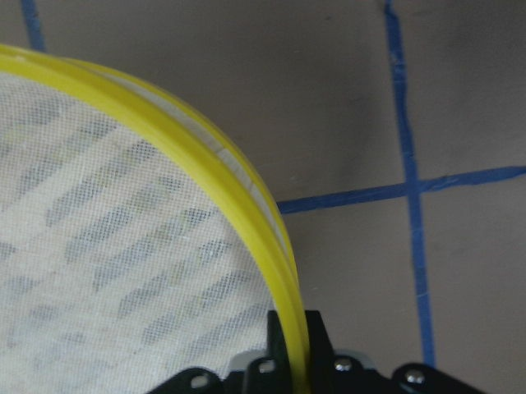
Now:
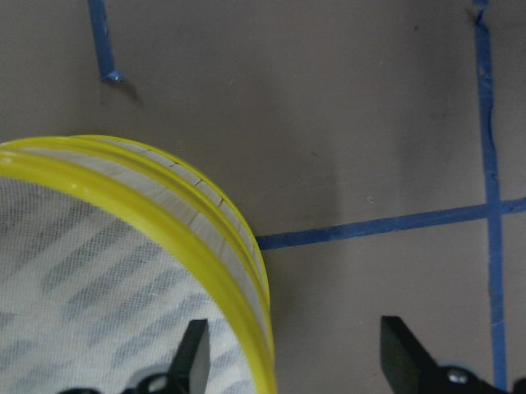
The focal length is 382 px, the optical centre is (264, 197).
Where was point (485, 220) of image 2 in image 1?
[405, 198]
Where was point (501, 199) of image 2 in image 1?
[419, 178]
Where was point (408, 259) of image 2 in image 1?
[333, 236]
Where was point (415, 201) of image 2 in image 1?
[337, 181]
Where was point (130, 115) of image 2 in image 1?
hidden
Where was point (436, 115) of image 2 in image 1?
[353, 100]
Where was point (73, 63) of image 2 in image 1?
hidden
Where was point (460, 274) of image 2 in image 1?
[383, 249]
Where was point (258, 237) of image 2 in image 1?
hidden
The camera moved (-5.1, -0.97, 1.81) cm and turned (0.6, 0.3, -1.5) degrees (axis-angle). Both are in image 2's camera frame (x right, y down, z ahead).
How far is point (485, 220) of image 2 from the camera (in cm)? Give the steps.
In image 1: (405, 198)
Lens distortion: small
Without the rotation = (405, 198) rotated by (-0.6, -0.3, 1.5) degrees = (403, 206)
Disparity in x = 403 − 485 = -82 px
Pixels from centre = 403 − 264 = 139 px
Depth = (focal length × move right − pixels from centre × move ahead) / disparity = (382 × (-5.1) − 139 × 1.81) / (-82) = (-1948.2 − 251.59) / (-82) = -2199.79 / (-82) = 26.8 cm
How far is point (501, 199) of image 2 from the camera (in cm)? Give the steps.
In image 1: (419, 178)
Lens distortion: small
Without the rotation = (419, 178) rotated by (-0.6, -0.3, 1.5) degrees = (417, 186)
Disparity in x = 417 − 501 = -84 px
Pixels from centre = 417 − 264 = 153 px
Depth = (focal length × move right − pixels from centre × move ahead) / disparity = (382 × (-5.1) − 153 × 1.81) / (-84) = (-1948.2 − 276.93) / (-84) = -2225.13 / (-84) = 26.5 cm
